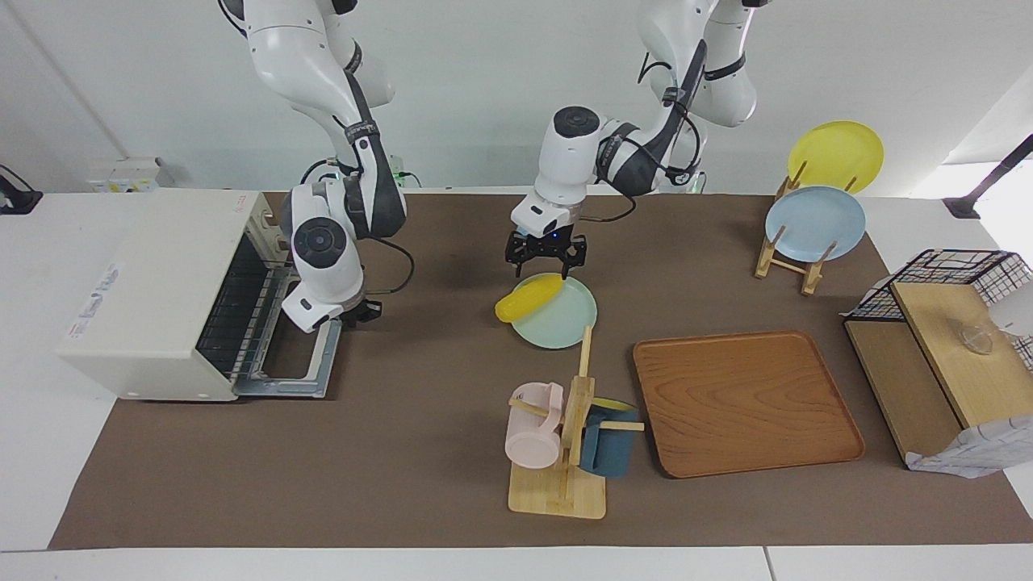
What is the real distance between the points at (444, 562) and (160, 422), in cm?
57.1
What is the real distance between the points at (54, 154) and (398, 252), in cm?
162.6
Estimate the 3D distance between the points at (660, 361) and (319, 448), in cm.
64.9
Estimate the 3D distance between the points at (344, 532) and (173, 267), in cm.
52.4
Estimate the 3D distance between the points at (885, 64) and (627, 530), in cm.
179.2
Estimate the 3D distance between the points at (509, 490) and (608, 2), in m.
1.383
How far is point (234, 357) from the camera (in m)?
0.929
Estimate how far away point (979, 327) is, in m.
0.858
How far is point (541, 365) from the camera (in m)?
0.971
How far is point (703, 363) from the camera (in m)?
0.969
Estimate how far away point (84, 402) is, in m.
0.905
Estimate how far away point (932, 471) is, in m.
0.858
